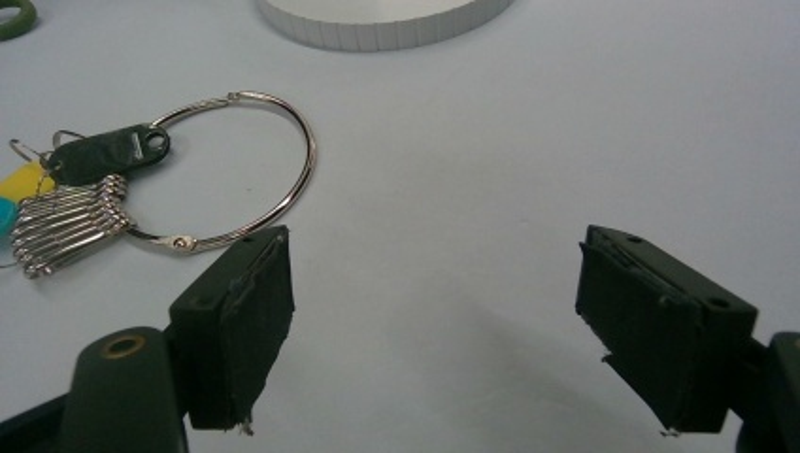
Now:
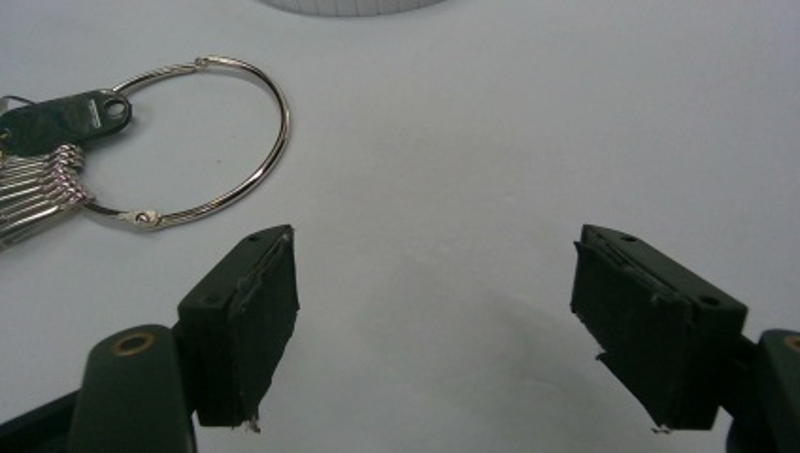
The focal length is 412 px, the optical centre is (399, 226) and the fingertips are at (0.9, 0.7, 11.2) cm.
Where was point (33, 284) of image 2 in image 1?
[80, 304]
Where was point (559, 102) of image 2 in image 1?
[570, 123]
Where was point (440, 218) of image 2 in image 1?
[456, 241]
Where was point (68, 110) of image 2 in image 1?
[115, 143]
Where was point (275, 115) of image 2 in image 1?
[301, 145]
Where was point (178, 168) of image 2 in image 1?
[212, 196]
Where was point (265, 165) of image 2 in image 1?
[292, 192]
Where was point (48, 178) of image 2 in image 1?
[95, 206]
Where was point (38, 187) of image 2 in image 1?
[87, 214]
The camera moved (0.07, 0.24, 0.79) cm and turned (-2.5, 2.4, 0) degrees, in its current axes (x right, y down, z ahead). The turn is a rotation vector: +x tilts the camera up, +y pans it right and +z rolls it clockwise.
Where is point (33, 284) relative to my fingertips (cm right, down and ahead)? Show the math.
Same point in image 1: (80, 304)
Lens distortion: small
Corrected for the turn = (80, 304) rotated by (2.5, -2.4, 0) degrees = (54, 288)
Shift in x = 54 − 33 = 21 px
Pixels from centre = 54 − 399 = -345 px
Depth = (focal length × move right − pixels from centre × move ahead) ÷ shift = (412 × 0.07 − (-345) × 0.79) ÷ 21 = (28.84 − (-272.55)) ÷ 21 = 301.39 ÷ 21 = 14.4 cm
Right of the camera ≈ -13.0 cm
Down from the camera ≈ 2.1 cm
From the fingertips = (right, down, depth) − fingertips = (-13.0, 2.1, 14.4) − (0.9, 0.7, 11.2) = (-13.9, 1.4, 3.2) cm
Between the fingers? no
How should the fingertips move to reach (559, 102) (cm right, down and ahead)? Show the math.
Same point in image 1: (570, 123)
Lens distortion: small
Corrected for the turn = (570, 123) rotated by (2.5, -2.4, 0) degrees = (552, 106)
Shift in x = 552 − 559 = -7 px, too small to triangulate
Depth by eye ≈ 16.7 cm
Right of the camera = (x − centre x) × depth ÷ focal length = (559 − 399) × 16.7 ÷ 412 = 6.5 cm
Down from the camera = (y − centre y) × depth ÷ focal length = (102 − 226) × 16.7 ÷ 412 = -5.0 cm
From the fingertips = (right, down, depth) − fingertips = (6.5, -5.0, 16.7) − (0.9, 0.7, 11.2) = (5.6, -5.7, 5.5) cm
Between the fingers? no
